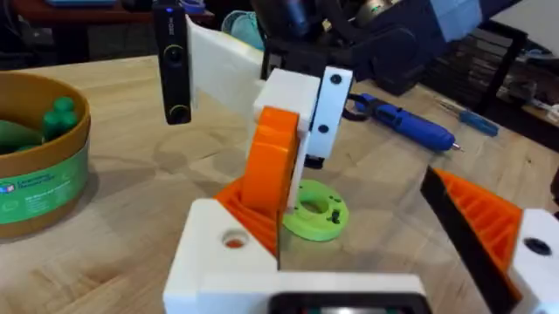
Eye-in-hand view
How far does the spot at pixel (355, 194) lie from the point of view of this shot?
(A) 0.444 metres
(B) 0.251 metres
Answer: A
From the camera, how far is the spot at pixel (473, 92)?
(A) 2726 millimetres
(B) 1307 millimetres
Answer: B
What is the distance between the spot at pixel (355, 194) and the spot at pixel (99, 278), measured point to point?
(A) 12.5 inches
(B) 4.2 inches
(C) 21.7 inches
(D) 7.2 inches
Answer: A
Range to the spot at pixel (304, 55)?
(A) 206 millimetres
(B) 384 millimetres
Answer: A
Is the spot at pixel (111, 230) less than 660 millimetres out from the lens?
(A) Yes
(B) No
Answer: A
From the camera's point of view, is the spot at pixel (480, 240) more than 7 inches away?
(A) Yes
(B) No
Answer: B
